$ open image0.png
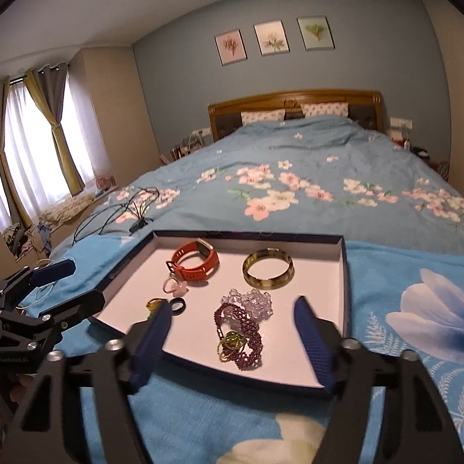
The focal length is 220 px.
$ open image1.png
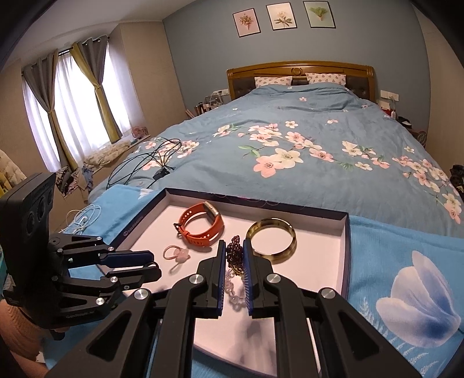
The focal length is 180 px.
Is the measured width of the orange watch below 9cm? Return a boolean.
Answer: True
